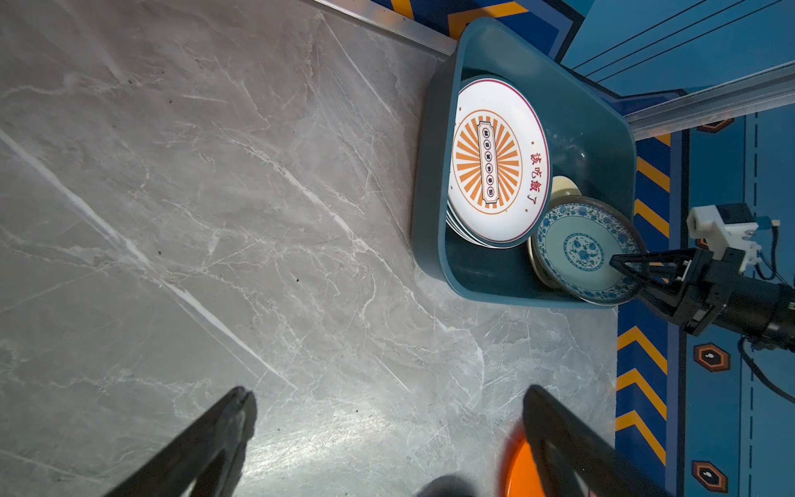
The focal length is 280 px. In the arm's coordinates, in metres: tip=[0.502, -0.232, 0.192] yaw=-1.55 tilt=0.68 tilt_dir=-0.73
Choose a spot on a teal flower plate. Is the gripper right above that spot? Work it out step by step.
Teal flower plate: at (581, 249)
Spot straight below the gripper: (288, 308)
Error right in the picture ≈ 0.383 m
Error up in the picture ≈ 0.046 m
Picture right, in the arm's axes = (cos(yaw), sin(yaw)) = (cos(-1.55), sin(-1.55)) = (0.021, -1.000)
Picture up, in the arm's axes = (-sin(yaw), cos(yaw)) = (1.000, 0.021)
Move = error right * picture right + error up * picture up = 0.383 * (0.021, -1.000) + 0.046 * (1.000, 0.021) = (0.054, -0.382) m
Goal = tip + move = (0.502, -0.232) + (0.054, -0.382) = (0.556, -0.614) m
Distance to move = sqrt(0.054^2 + (-0.382)^2) = 0.386 m
Lined up (within 0.02 m)? 0.386 >= 0.02, so no
